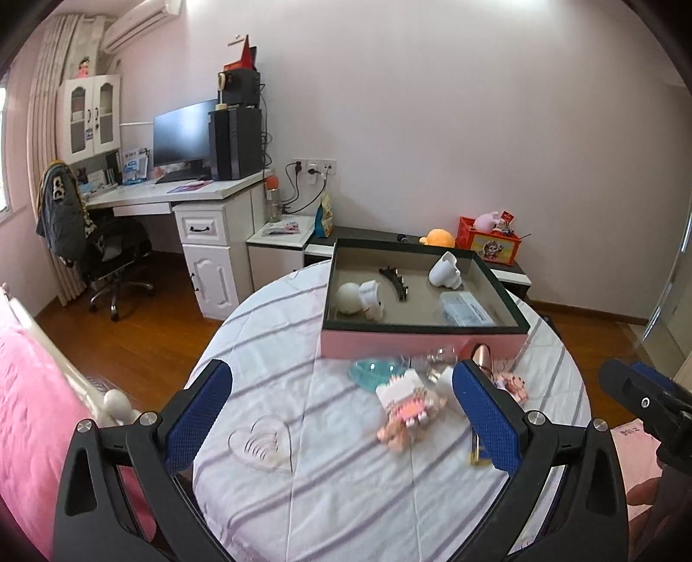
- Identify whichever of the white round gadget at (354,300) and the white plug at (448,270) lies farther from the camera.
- The white plug.
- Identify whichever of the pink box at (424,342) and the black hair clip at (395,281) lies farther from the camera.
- The black hair clip.
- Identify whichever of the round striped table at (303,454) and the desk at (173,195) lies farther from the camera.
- The desk.
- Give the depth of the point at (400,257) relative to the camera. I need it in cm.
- 49.4 cm.
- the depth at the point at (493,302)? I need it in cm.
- 39.4 cm.
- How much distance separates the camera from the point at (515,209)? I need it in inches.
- 50.6 in.
